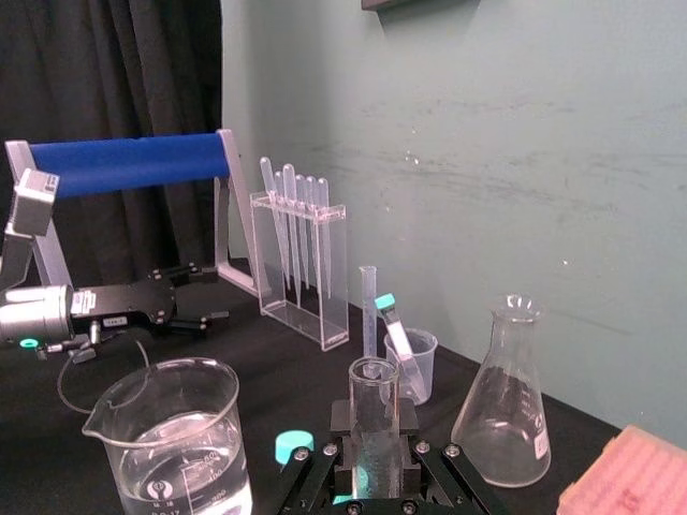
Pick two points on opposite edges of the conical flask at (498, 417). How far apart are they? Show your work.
True size ≈ 13.2 cm
Endpoints: (492, 327), (503, 486)
Apparent size = √((503 − 492)² + (486 − 327)²) = 159 px
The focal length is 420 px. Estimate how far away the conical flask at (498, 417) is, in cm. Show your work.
Depth = focal length × true size ÷ apparent size = 420 × 13.2 ÷ 159 = 34.9 cm
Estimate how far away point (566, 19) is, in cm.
57.0
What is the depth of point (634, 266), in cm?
57.9
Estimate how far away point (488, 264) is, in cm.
76.2
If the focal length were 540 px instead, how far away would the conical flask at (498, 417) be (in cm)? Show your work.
Depth = focal length × true size ÷ apparent size = 540 × 13.2 ÷ 159 = 44.8 cm
